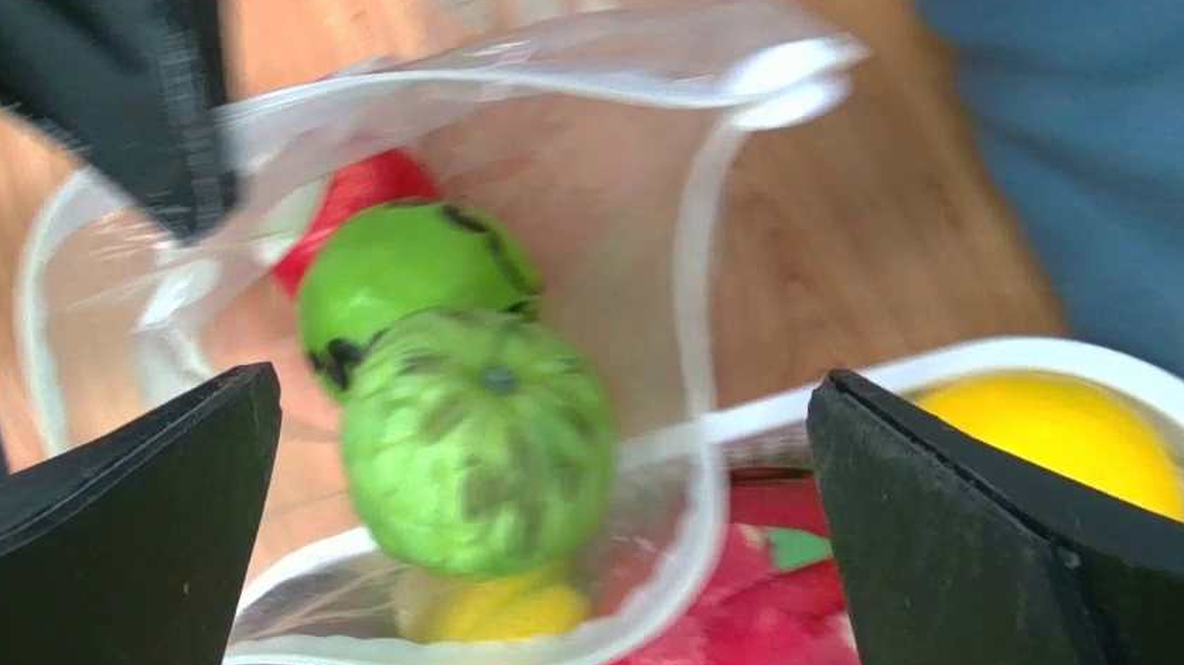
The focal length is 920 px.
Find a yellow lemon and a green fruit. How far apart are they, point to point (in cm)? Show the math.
Yellow lemon: at (1046, 418), depth ≈ 23.7 cm
Green fruit: at (474, 425), depth ≈ 23.0 cm
Offset in the image plane ≈ 14.9 cm
Depth offset = 23.7 - 23.0 = 0.7 cm
Straight-line distance = sqrt(offset in the image plane^2 + depth offset^2) = sqrt(14.9^2 + 0.7^2) = 14.9 cm
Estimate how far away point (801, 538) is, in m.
0.275
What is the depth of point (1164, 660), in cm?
6.3
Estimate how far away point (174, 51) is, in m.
0.152
